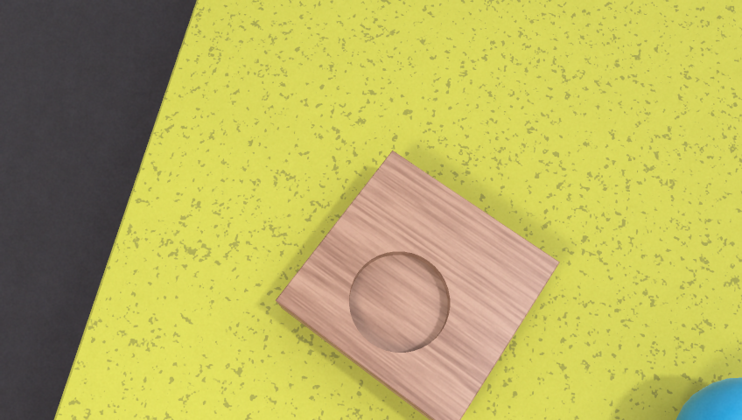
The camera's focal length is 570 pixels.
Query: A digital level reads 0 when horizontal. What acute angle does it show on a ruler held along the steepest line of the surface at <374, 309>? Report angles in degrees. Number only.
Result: 0
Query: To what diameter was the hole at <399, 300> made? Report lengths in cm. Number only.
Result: 5
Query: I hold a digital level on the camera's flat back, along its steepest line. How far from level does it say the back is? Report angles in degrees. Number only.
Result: 18
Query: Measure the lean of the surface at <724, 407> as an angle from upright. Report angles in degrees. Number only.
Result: 26
